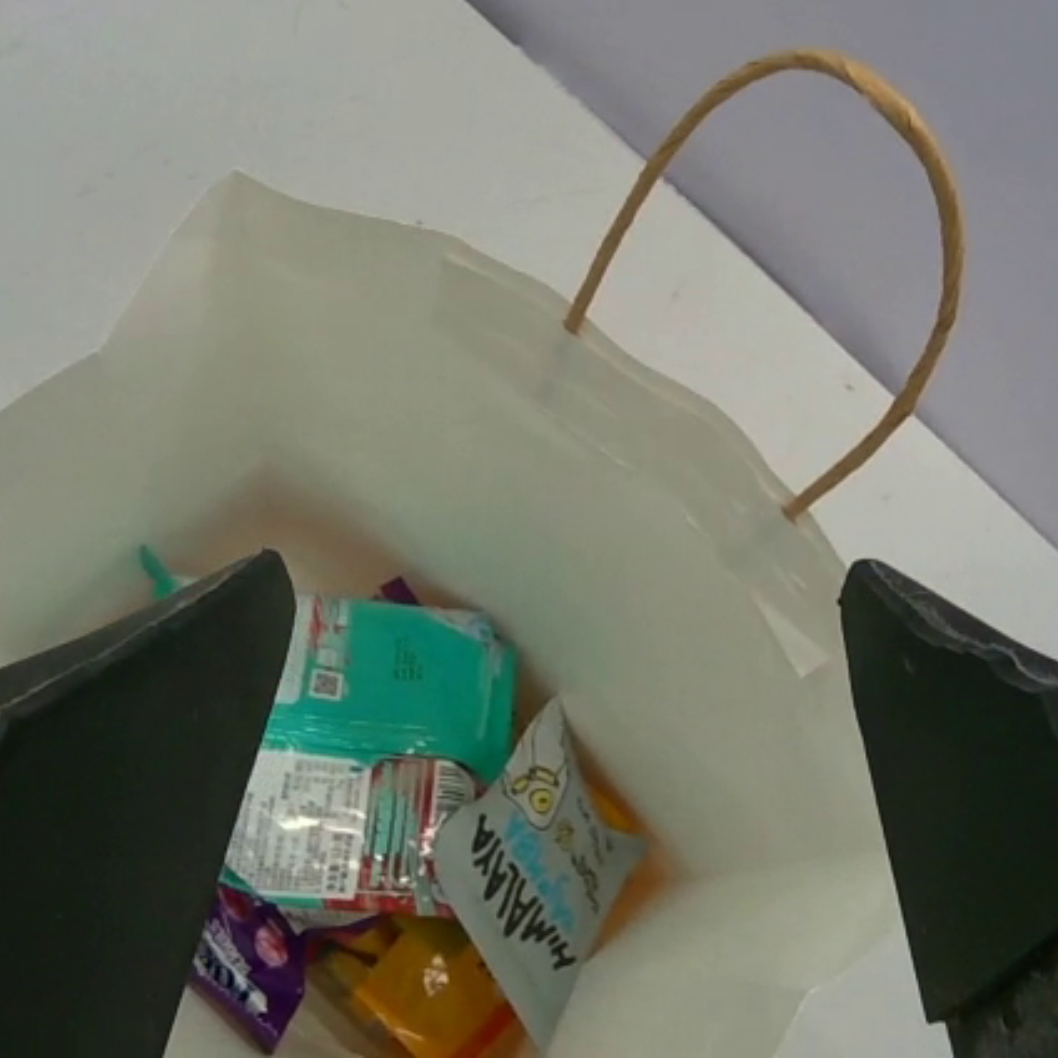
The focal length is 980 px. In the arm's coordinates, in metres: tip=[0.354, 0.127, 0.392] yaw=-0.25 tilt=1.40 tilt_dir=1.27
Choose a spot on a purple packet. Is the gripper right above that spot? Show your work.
Purple packet: at (248, 969)
Where the gripper would land: (404, 831)
Error right in the image ≈ -0.049 m
Error up in the image ≈ -0.048 m
Image right, in the arm's axes = (cos(yaw), sin(yaw)) = (cos(-0.25), sin(-0.25)) = (0.969, -0.247)
Image up, in the arm's axes = (-sin(yaw), cos(yaw)) = (0.247, 0.969)
Move = error right × image right + error up × image up = -0.049 × (0.969, -0.247) + (-0.048) × (0.247, 0.969) = (-0.059, -0.034) m
Target = tip + move = (0.354, 0.127) + (-0.059, -0.034) = (0.295, 0.093) m
Length of the move = √((-0.059)² + (-0.034)²) = 0.068 m
Lined up (within 0.02 m)? 0.068 ≥ 0.02, so no
